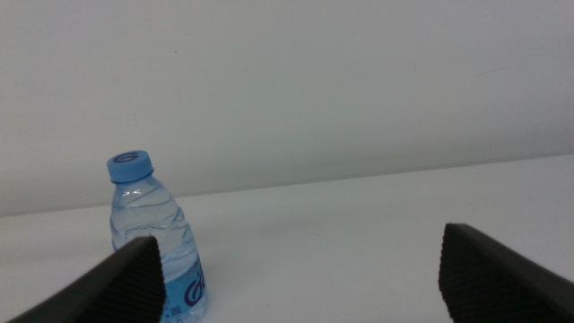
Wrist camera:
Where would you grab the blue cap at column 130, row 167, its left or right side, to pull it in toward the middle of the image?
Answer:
right
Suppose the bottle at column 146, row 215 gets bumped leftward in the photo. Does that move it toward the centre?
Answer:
no
